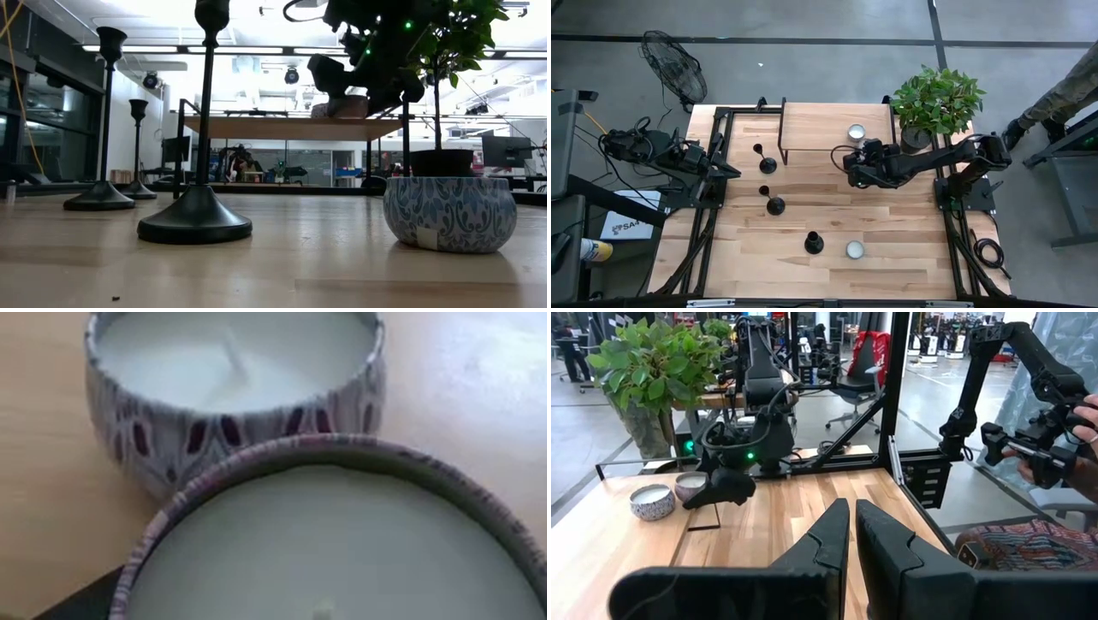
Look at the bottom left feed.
camera depth of the surface at 529,433 - 15.3 cm
the surface at 1,536 z-depth - 12.7 cm
which farther the surface at 339,519 or the surface at 34,474 - the surface at 34,474
